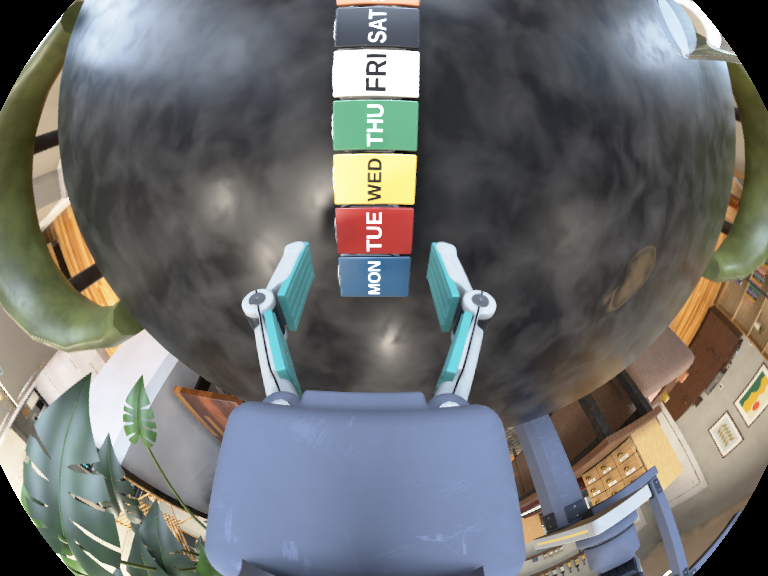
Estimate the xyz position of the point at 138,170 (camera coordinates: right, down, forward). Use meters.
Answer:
(-0.207, -0.099, 0.126)

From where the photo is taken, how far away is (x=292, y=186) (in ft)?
0.492

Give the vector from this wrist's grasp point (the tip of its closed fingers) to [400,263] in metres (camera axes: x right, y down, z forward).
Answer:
(0.018, -0.005, 0.017)

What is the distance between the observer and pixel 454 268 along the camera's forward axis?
0.384ft

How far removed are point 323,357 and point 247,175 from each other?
168 mm

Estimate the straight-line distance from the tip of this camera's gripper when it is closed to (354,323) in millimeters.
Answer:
84

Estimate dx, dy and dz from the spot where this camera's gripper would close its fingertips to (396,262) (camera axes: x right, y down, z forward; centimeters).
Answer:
(1.5, -0.5, 1.7)

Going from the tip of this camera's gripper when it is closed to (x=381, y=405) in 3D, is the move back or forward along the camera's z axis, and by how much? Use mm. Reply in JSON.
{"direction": "back", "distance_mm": 77}

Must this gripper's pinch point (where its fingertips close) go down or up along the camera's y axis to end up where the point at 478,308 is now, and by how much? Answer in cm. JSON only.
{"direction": "down", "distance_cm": 1.8}

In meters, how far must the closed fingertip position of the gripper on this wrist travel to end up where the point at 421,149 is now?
0.082

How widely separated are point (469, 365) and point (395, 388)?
0.617ft

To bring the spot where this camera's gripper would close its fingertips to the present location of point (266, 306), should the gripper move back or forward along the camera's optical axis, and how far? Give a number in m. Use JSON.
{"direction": "back", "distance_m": 0.041}

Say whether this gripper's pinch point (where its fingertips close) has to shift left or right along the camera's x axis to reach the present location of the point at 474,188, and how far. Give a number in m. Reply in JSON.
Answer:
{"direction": "right", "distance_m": 0.068}

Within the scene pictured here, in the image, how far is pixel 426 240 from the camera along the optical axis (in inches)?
6.79

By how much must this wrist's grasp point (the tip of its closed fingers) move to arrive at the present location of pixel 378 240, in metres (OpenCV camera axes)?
(0.004, -0.017, 0.009)

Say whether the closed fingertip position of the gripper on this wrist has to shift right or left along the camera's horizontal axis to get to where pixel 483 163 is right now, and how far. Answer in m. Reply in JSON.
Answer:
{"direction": "right", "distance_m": 0.073}

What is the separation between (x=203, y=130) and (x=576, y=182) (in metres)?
0.278

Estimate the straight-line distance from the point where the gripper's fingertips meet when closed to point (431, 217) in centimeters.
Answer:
6.1

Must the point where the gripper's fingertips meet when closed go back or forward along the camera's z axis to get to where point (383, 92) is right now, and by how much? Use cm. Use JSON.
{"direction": "back", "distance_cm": 3.3}

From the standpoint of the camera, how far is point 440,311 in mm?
122
